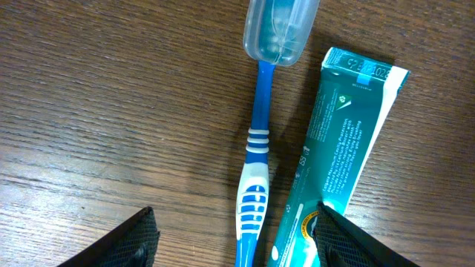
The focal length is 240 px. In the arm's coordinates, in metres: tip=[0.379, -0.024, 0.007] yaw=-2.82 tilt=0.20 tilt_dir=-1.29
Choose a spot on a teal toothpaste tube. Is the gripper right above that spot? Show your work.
Teal toothpaste tube: at (361, 82)
Where the gripper would land: (235, 215)
Offset right in the picture ≈ 0.046 m
Offset up in the picture ≈ 0.053 m
Picture right, in the arm's axes = (cos(yaw), sin(yaw)) = (cos(-2.82), sin(-2.82)) = (-0.949, -0.316)
Picture up, in the arm's axes = (-sin(yaw), cos(yaw)) = (0.316, -0.949)
Move = offset right * picture right + offset up * picture up = 0.046 * (-0.949, -0.316) + 0.053 * (0.316, -0.949) = (-0.027, -0.065) m
Goal = tip + move = (0.379, -0.024) + (-0.027, -0.065) = (0.352, -0.089) m
Length of the move = sqrt((-0.027)^2 + (-0.065)^2) = 0.070 m
Lined up (within 0.02 m)? 0.070 >= 0.02, so no
